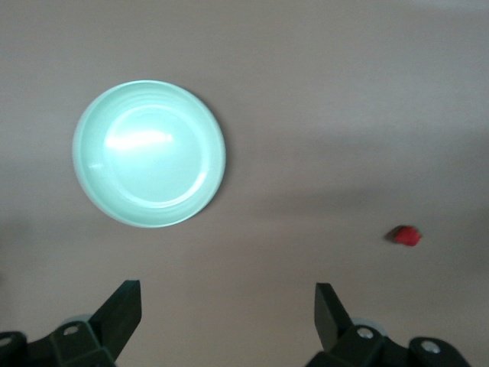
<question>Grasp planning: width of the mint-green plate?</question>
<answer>203 mm.</answer>
